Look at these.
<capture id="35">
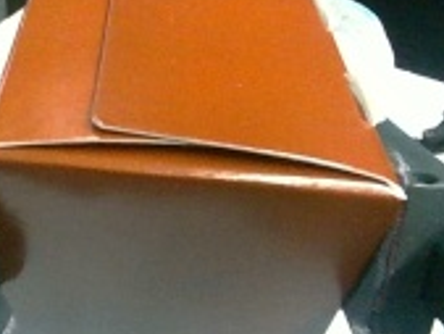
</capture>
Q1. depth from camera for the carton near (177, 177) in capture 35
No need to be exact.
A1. About 7 centimetres

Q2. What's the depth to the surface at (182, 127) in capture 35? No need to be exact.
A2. About 8 centimetres

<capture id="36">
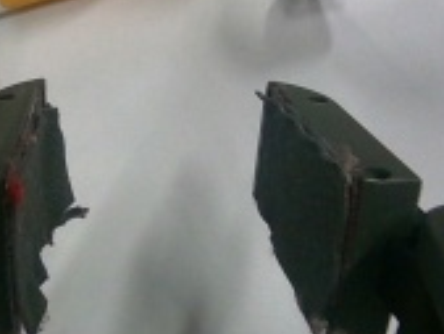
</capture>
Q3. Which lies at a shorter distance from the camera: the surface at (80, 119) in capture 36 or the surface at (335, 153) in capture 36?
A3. The surface at (335, 153) in capture 36

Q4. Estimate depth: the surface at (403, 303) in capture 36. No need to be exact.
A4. About 8 centimetres

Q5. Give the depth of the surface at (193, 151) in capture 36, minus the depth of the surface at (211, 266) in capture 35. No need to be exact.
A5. 8 centimetres

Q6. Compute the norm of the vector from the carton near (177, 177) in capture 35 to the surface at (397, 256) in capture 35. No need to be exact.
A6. About 3 centimetres

